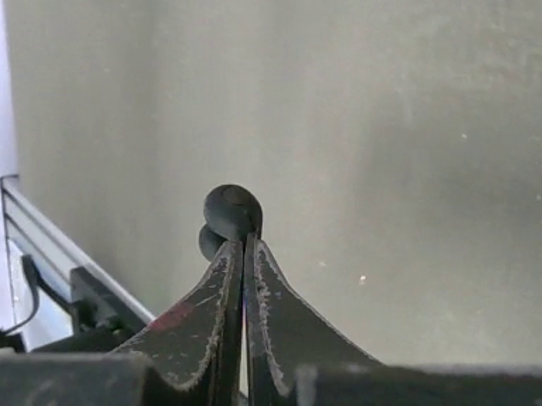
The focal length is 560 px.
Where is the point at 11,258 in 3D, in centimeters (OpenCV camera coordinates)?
(-29.2, 6.3, 61.8)

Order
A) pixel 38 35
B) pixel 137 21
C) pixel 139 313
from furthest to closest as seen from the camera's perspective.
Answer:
pixel 38 35 → pixel 139 313 → pixel 137 21

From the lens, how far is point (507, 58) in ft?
0.515

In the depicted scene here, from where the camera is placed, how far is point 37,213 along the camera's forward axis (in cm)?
52.3

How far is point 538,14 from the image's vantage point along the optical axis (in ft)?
0.485

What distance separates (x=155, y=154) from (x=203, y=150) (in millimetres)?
52

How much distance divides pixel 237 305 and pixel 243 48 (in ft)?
0.549

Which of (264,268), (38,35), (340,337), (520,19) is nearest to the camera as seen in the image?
(340,337)

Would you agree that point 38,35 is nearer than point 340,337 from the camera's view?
No

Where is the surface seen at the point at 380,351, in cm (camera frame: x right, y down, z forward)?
(4.2, 5.8, 21.8)

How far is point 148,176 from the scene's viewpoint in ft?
1.103

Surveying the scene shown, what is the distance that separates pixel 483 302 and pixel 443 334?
2.1 cm

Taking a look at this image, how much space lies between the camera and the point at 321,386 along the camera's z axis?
0.034m

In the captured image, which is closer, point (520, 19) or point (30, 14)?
point (520, 19)

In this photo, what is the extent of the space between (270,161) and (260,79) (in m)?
0.036

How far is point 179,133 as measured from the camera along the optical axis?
29.9 cm

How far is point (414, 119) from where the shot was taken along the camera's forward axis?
18.5cm

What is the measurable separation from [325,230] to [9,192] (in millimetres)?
469

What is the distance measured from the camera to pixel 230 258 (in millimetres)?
125

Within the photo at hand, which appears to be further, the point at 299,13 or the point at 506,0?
the point at 299,13

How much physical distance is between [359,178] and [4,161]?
19.73 inches

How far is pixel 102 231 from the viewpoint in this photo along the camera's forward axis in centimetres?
40.9

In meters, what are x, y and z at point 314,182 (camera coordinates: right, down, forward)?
(0.018, -0.009, 0.227)
